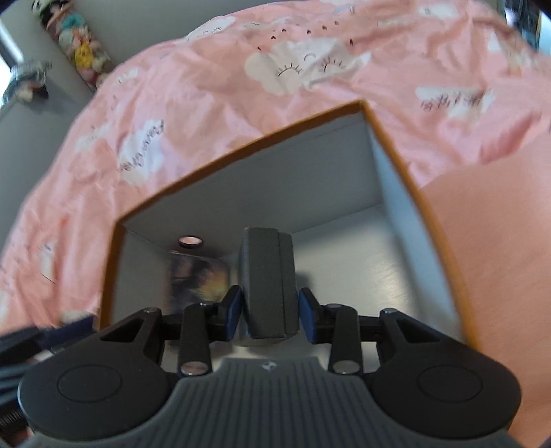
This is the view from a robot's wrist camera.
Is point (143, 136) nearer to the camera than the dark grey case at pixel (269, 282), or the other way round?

dark grey case at pixel (269, 282)

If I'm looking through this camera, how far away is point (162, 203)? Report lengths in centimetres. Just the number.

18.8

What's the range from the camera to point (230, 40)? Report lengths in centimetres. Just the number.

41.0

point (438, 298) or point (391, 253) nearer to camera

point (438, 298)

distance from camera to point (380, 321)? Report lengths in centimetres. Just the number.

8.4

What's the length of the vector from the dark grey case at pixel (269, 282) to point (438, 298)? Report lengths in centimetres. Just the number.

9.2

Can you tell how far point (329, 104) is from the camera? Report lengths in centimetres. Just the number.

31.4

